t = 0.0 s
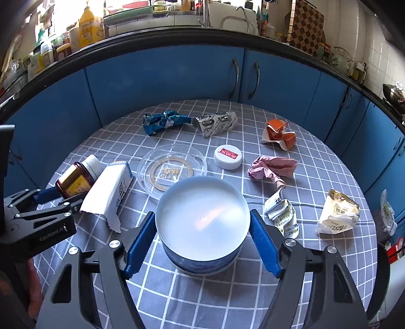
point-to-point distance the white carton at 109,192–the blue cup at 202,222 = 102mm
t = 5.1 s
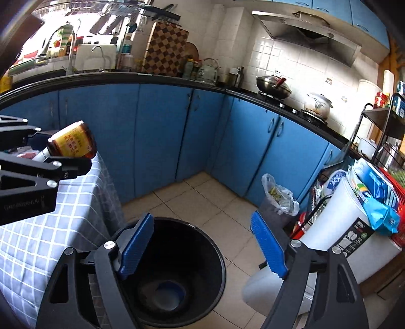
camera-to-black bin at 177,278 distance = 377mm
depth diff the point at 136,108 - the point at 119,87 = 128mm
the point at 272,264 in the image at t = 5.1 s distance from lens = 71mm
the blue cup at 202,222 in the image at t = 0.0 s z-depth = 109mm
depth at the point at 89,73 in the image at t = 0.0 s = 212mm
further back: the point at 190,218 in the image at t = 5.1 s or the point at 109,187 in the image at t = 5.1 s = the point at 190,218 in the image at t = 5.1 s
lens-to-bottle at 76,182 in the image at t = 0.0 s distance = 136mm
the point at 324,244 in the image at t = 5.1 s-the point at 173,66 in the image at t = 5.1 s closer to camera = the point at 324,244 in the image at t = 5.1 s
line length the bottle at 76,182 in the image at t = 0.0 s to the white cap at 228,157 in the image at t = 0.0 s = 195mm
